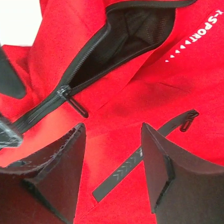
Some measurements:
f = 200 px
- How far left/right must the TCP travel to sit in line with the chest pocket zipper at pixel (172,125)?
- Right 7.2 centimetres
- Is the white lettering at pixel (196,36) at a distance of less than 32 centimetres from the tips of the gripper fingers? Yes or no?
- Yes
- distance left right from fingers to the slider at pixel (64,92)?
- Left 4.2 centimetres
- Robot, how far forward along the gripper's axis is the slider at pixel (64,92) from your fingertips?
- 3.2 centimetres
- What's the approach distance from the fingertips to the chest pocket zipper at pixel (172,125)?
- 5.4 centimetres
